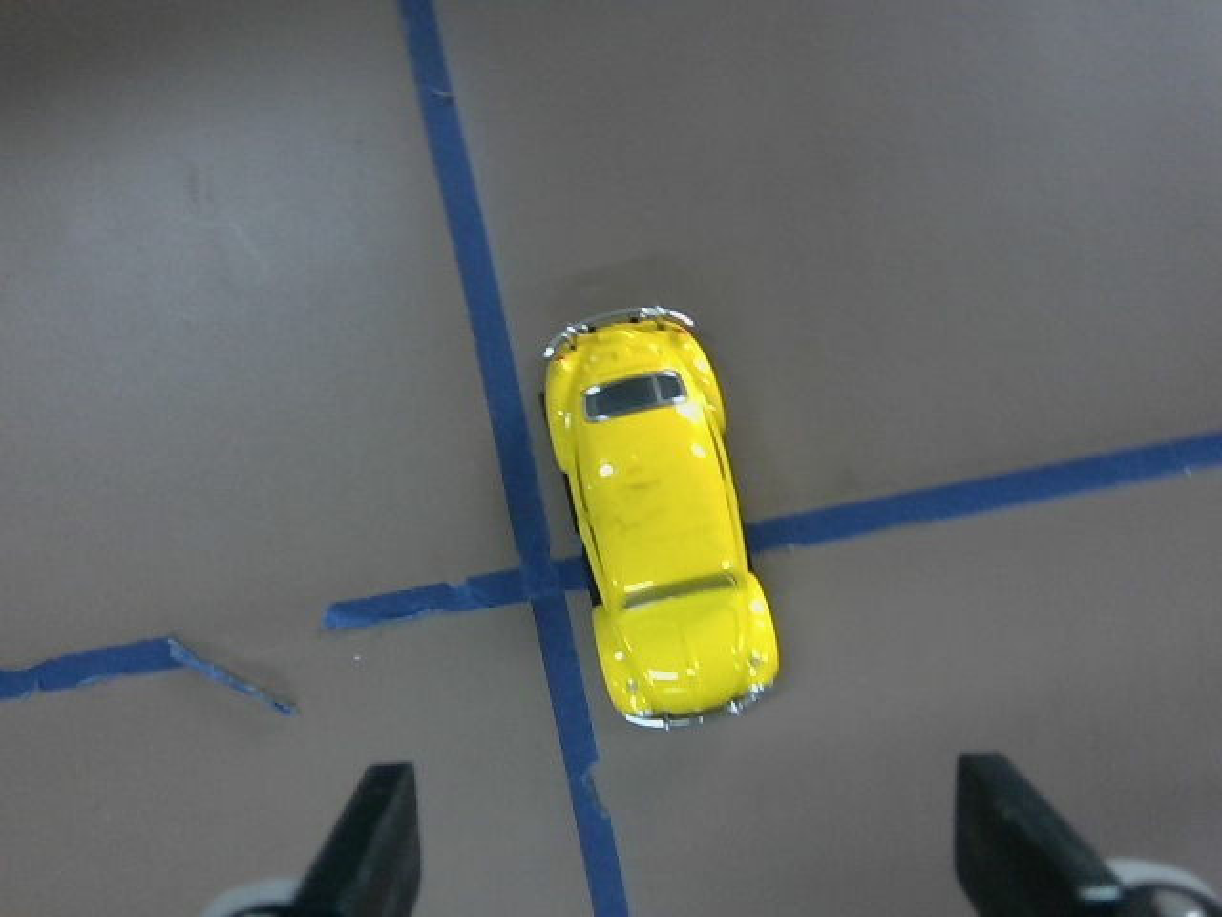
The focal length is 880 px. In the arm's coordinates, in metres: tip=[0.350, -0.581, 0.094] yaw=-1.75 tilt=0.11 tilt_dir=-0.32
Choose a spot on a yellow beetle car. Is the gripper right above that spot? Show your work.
Yellow beetle car: at (684, 635)
Where the gripper would land: (659, 690)
Offset right in the picture ≈ 0.007 m
Offset up in the picture ≈ 0.014 m
Picture right, in the arm's axes = (cos(yaw), sin(yaw)) = (cos(-1.75), sin(-1.75)) = (-0.178, -0.984)
Picture up, in the arm's axes = (-sin(yaw), cos(yaw)) = (0.984, -0.178)
Move = offset right · picture right + offset up · picture up = 0.007 · (-0.178, -0.984) + 0.014 · (0.984, -0.178) = (0.013, -0.009) m
Target = tip + move = (0.350, -0.581) + (0.013, -0.009) = (0.363, -0.590) m
Distance to move = √(0.013² + (-0.009)²) = 0.016 m
Lined up (within 0.02 m)? 0.016 < 0.02, so yes
